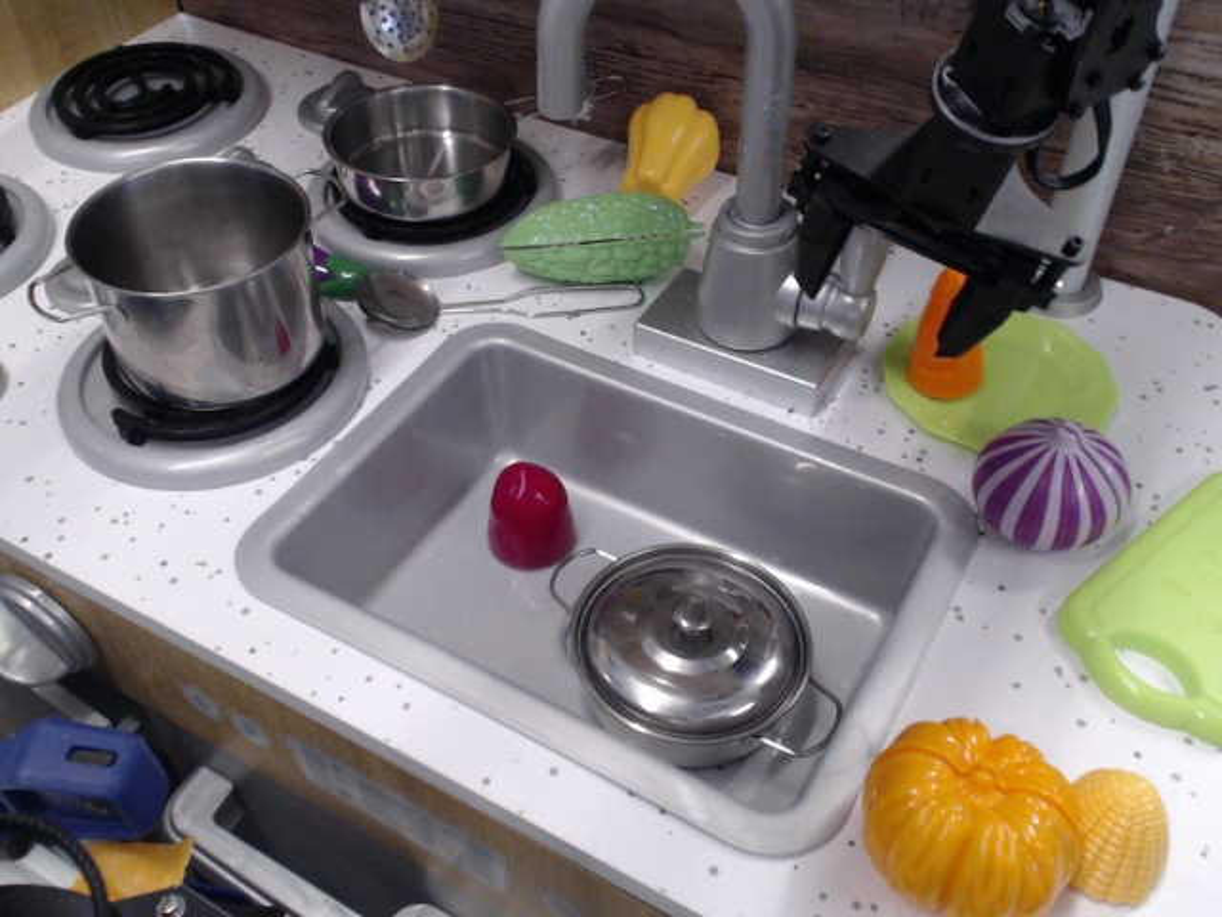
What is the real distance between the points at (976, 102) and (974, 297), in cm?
7.9
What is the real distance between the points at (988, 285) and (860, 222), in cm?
5.1
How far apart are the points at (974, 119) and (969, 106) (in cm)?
0.5
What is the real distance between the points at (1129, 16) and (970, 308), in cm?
12.2
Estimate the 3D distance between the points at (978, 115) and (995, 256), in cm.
7.0
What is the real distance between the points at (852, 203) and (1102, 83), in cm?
9.6
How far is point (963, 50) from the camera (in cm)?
34.4
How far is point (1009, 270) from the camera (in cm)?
39.7
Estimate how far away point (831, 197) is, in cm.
40.5
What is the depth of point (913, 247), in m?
0.413
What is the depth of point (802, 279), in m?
0.442
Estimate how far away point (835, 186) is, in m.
0.407
